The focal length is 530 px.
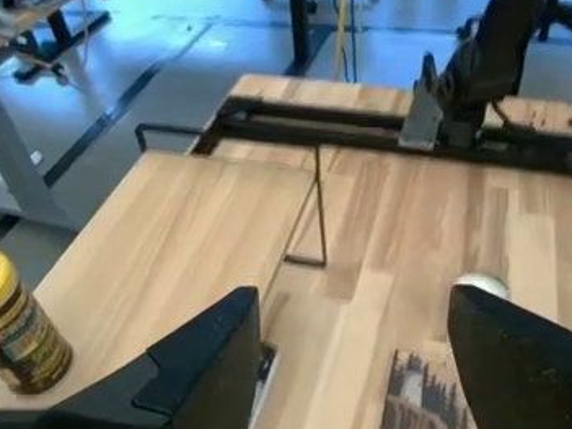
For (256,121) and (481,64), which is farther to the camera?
(256,121)

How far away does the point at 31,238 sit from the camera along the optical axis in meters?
1.708

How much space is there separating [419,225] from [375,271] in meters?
0.096

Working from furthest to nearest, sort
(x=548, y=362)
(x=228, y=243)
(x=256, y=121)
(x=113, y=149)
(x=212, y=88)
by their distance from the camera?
(x=212, y=88), (x=113, y=149), (x=256, y=121), (x=228, y=243), (x=548, y=362)

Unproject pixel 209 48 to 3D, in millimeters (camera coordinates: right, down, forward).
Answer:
(-373, -812, 2598)

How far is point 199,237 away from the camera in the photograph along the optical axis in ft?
1.576

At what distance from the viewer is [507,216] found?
2.200 feet

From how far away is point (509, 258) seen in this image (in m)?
0.621

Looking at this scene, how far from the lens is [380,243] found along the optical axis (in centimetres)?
65.4

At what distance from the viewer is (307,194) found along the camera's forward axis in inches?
20.20

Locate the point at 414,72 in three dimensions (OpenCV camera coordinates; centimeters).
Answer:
(55.9, -61.4, 228.7)

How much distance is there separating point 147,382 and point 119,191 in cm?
49.5

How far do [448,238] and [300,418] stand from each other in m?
0.292

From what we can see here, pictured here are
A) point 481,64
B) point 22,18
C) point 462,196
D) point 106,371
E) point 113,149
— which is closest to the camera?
point 106,371

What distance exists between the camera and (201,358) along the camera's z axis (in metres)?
0.074

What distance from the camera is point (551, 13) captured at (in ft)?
7.621

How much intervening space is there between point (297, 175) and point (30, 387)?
30.0 cm

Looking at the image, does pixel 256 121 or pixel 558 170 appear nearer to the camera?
pixel 558 170

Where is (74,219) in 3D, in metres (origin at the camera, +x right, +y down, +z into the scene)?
(-0.702, 0.017, 1.758)

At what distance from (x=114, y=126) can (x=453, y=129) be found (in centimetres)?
172.3

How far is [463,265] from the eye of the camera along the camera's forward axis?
0.620m

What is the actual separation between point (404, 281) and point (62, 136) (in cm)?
189.8

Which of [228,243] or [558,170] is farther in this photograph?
[558,170]
